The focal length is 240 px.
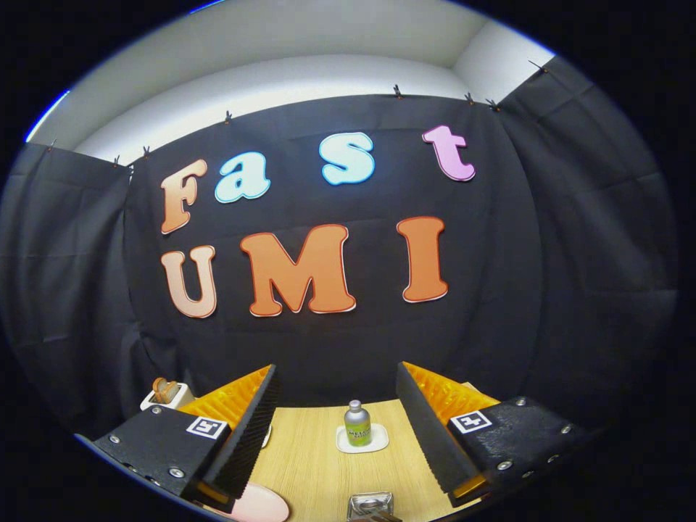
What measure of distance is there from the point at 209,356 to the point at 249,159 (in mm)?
908

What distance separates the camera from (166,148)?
2.527ft

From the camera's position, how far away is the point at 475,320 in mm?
758

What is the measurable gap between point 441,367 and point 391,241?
0.562 m

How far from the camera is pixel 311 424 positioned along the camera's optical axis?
557 mm

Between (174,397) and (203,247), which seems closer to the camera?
(174,397)

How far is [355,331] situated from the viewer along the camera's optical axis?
2.457 feet

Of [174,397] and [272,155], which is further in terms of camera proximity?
[272,155]

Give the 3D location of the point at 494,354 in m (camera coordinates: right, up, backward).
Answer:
(0.586, -0.414, -0.741)

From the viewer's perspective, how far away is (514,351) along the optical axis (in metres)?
0.732

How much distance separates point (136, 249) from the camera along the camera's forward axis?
770mm

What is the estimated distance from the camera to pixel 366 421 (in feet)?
1.377

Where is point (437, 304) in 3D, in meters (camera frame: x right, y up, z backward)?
(0.301, -0.162, -0.744)

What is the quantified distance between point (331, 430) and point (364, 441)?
0.508 feet

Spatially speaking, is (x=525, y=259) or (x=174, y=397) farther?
(x=525, y=259)

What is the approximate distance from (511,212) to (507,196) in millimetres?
69

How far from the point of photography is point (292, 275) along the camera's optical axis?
748 mm

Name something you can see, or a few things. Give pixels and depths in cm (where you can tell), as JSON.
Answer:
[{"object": "tabletop", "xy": [316, 464]}, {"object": "wire cutlery holder", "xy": [370, 505]}, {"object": "pink plate", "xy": [259, 504]}, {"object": "small bottle", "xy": [357, 423], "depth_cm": 41.1}]
